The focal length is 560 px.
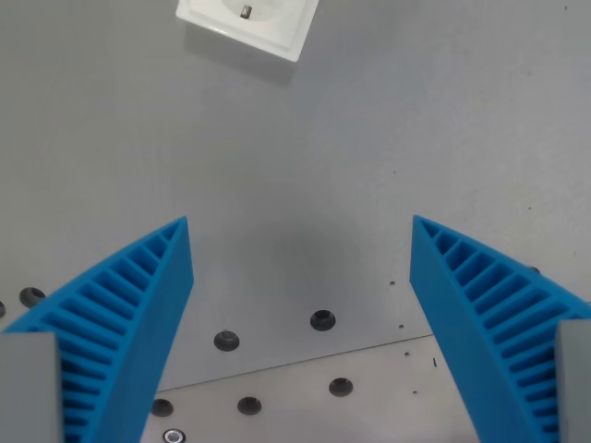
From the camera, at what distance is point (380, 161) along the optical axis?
342mm

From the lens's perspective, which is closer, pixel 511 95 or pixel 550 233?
pixel 511 95

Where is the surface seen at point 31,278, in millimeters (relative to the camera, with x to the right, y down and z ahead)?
(-176, 34, 372)

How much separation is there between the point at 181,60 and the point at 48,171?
0.354 feet

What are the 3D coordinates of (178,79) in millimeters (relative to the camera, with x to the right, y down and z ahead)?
(-68, -84, 319)

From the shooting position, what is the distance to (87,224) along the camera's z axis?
14.05 inches

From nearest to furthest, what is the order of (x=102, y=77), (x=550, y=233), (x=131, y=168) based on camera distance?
(x=102, y=77)
(x=131, y=168)
(x=550, y=233)

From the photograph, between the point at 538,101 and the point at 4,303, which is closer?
the point at 538,101

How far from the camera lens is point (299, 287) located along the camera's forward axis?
0.380 m

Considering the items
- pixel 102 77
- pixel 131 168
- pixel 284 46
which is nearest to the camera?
pixel 284 46

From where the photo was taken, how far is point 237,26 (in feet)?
0.855

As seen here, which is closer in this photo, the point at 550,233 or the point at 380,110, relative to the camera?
the point at 380,110

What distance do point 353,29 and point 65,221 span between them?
212 millimetres

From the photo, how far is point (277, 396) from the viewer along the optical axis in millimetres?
420

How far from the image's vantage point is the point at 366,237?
1.196 ft

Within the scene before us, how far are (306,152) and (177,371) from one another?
18.9 centimetres

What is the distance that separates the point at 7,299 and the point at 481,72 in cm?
33.4

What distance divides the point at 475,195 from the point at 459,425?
193mm

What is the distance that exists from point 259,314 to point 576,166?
225 mm

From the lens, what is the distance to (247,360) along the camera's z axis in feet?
1.329

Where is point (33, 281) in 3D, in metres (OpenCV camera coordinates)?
(-0.176, 0.036, 0.373)

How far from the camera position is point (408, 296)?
0.384 meters

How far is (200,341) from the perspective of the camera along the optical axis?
0.397 m
